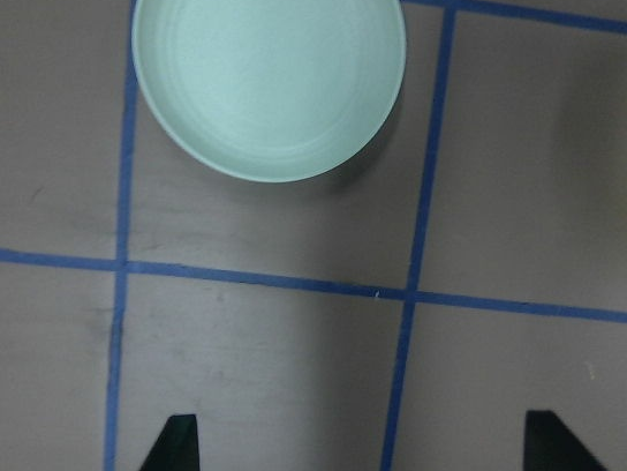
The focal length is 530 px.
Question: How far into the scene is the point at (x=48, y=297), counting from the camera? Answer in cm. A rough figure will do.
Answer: 44 cm.

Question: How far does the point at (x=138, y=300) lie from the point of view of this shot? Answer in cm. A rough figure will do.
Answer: 45 cm.

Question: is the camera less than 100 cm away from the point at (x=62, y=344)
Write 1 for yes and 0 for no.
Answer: 1

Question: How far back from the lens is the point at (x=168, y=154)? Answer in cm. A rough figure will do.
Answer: 43 cm.

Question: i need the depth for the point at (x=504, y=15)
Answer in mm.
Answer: 422 mm.

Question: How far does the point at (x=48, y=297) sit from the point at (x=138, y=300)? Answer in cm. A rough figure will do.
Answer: 7 cm.

